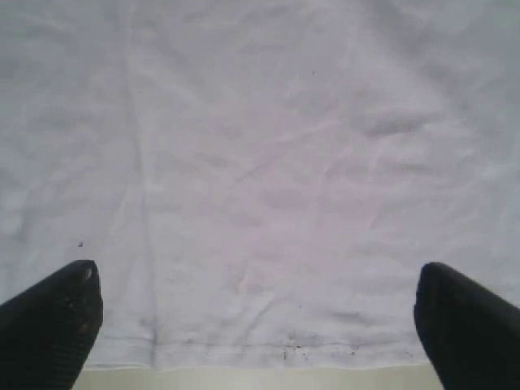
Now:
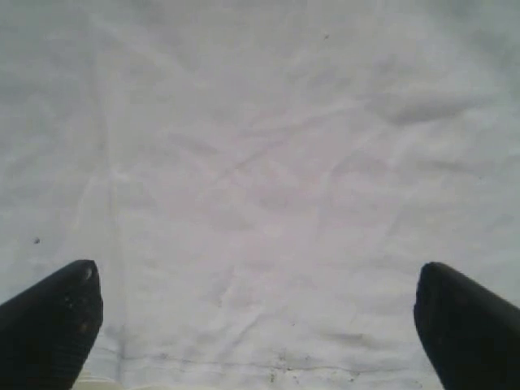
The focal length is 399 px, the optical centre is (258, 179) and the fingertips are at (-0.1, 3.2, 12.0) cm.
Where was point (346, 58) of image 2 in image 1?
[329, 87]
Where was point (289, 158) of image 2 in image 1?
[289, 166]
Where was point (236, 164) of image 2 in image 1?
[247, 173]
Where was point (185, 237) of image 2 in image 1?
[206, 235]
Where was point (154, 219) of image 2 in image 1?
[180, 222]
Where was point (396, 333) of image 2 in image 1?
[386, 310]
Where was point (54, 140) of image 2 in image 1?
[97, 159]
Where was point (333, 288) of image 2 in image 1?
[332, 273]
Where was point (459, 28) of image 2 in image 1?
[412, 62]
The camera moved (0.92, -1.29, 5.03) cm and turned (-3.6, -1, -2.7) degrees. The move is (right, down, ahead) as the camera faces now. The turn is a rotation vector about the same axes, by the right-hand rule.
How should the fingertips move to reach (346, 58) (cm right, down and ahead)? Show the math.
Match in image 1: (329, 87)
Lens distortion: small
Without the rotation = (329, 87) rotated by (3.6, 1, 2.7) degrees = (342, 64)
Shift in y = 64 - 58 = 6 px, too small to triangulate
Depth ~ 19.5 cm
Right of the camera = (x - centre x) * depth / focal length = (346 - 258) * 19.5 / 399 = 4.3 cm
Down from the camera = (y - centre y) * depth / focal length = (58 - 179) * 19.5 / 399 = -5.9 cm
Offset = (right, down, depth) - fingertips = (4.3, -5.9, 19.5) - (-0.1, 3.2, 12.0) = (4.4, -9.1, 7.5) cm
Between the fingers? no
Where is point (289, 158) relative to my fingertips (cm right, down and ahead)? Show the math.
Match in image 1: (289, 166)
Lens distortion: small
Without the rotation = (289, 166) rotated by (3.6, 1, 2.7) degrees = (297, 142)
Shift in y = 142 - 158 = -16 px
Pixels from centre = 142 - 179 = -37 px
Depth = (focal length * move down - pixels from centre * move ahead) / shift = (399 * (-1.29) - (-37) * 5.03) / (-16) = (-514.71 - (-186.11)) / (-16) = -328.6 / (-16) = 20.5 cm
Right of the camera = (x - centre x) * depth / focal length = (289 - 258) * 20.5 / 399 = 1.6 cm
Down from the camera = (y - centre y) * depth / focal length = (158 - 179) * 20.5 / 399 = -1.1 cm
Offset = (right, down, depth) - fingertips = (1.6, -1.1, 20.5) - (-0.1, 3.2, 12.0) = (1.7, -4.3, 8.5) cm
Between the fingers? no
